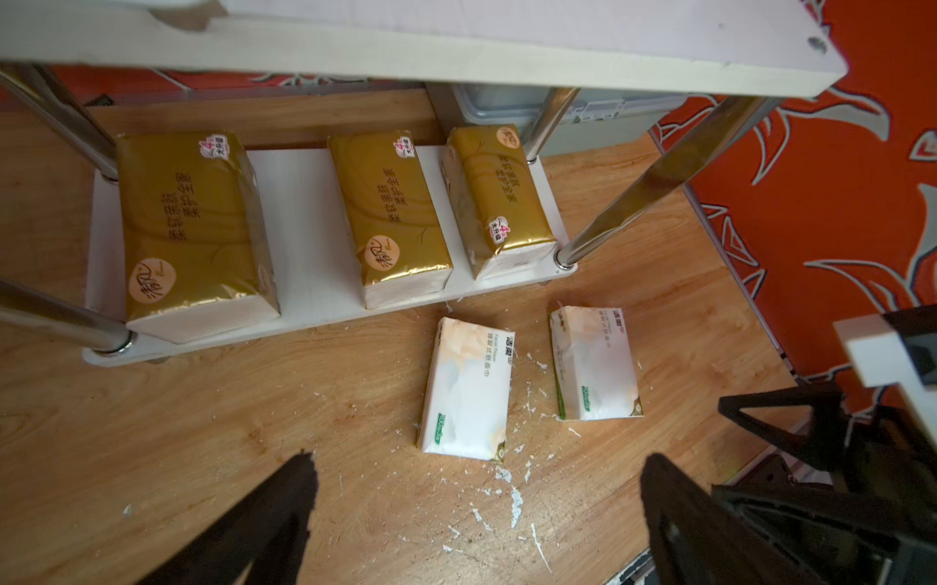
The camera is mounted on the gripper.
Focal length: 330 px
The gripper's remaining advance to be level with the chrome leg at pixel column 740, row 112 is 17.8 cm.
In the pointing direction, the distance still to close between the jaws and the white box at pixel column 593, row 364 is 25.6 cm.
The left/right gap between the gripper fingers and the chrome leg at pixel column 740, row 112 measures 17.6 cm to the right.
Seen from the wrist camera, the white box at pixel column 593, row 364 is offset from the fingertips by 14.9 cm to the right.
